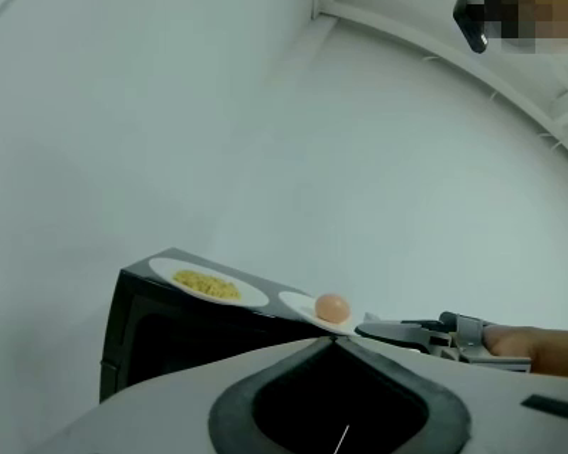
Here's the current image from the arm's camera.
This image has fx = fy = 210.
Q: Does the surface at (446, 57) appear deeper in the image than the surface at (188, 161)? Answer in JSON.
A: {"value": true}
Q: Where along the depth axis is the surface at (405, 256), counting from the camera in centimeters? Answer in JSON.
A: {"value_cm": 93.5}
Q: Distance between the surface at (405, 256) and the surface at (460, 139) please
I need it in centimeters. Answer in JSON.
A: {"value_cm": 84.0}
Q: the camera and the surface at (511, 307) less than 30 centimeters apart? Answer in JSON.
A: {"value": false}
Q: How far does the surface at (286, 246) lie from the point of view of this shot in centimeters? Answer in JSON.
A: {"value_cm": 100.1}
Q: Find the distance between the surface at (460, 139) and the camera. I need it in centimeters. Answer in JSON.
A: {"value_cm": 97.8}
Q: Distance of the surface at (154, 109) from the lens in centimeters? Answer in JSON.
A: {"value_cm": 57.2}
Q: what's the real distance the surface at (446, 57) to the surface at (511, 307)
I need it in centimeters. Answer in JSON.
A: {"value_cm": 172.0}
